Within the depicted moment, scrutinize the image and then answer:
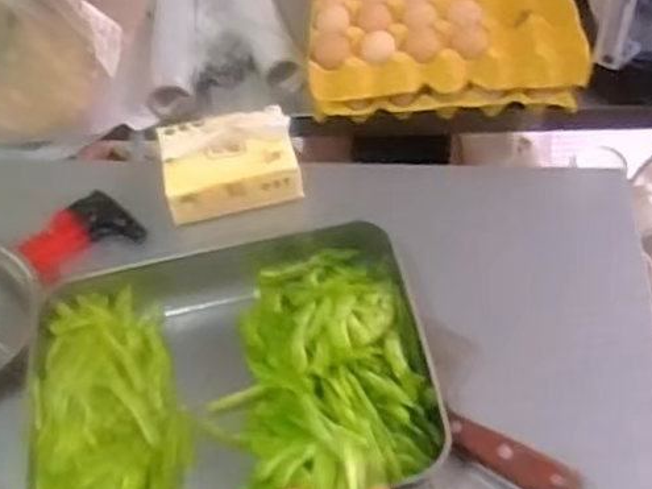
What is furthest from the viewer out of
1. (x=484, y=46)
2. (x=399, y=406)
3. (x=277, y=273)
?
(x=484, y=46)

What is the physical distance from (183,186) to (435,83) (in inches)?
11.47

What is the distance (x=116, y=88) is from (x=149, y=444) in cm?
45.6

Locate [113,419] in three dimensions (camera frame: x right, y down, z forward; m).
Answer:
(-0.156, 0.128, 0.633)

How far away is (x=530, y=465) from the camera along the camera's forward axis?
0.608 m

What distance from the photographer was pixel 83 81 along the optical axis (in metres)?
0.844

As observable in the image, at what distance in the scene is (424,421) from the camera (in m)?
0.605

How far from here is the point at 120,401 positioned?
64.4 cm

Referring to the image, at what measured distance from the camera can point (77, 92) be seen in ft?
2.788

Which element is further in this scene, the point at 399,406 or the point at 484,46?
the point at 484,46

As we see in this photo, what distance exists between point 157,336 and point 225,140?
0.188 meters

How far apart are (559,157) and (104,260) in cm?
85.7

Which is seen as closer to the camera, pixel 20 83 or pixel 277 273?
pixel 277 273

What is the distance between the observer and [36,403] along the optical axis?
0.635m

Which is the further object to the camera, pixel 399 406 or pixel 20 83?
pixel 20 83

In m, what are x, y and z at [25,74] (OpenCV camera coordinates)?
(-0.307, -0.175, 0.864)

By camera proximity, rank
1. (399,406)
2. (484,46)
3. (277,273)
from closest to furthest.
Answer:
(399,406), (277,273), (484,46)

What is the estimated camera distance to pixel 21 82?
86.4 centimetres

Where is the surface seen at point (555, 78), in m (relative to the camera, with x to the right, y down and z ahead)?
(0.236, -0.171, 0.836)

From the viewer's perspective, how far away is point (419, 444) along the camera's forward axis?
0.601 m

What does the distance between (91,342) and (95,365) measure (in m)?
0.026

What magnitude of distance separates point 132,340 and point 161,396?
57mm

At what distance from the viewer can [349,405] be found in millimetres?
594
